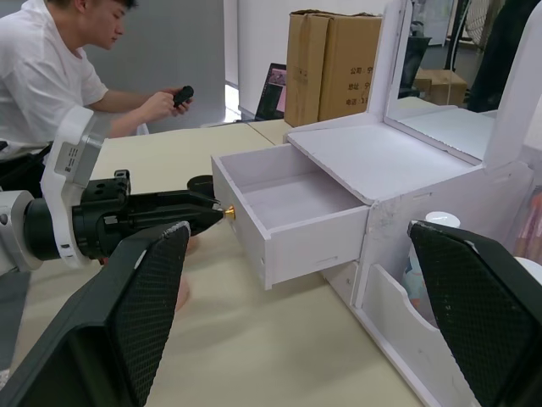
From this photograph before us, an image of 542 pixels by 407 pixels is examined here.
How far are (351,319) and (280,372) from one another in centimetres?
8.1

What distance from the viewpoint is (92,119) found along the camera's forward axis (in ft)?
0.730

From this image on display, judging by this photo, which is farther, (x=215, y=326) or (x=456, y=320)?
(x=215, y=326)

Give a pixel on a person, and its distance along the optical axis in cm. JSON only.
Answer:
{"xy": [51, 75], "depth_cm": 85.3}

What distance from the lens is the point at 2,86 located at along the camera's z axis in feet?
2.806

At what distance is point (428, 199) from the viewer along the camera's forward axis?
257mm

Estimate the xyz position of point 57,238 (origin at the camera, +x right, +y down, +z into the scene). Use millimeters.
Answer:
(-148, 26, 227)

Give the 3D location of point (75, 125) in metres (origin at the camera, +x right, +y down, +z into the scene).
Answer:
(-0.128, -0.048, 0.214)

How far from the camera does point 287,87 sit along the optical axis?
2.478 feet

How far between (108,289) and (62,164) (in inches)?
7.53

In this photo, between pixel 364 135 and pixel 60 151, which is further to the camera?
pixel 364 135

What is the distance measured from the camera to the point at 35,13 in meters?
0.854

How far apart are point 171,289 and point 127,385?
2.6 centimetres

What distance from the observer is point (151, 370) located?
0.072 m

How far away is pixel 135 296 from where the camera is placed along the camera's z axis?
66 mm

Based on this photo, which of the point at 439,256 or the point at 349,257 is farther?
the point at 349,257

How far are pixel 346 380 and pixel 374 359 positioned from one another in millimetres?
31

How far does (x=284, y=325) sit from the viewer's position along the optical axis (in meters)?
0.289
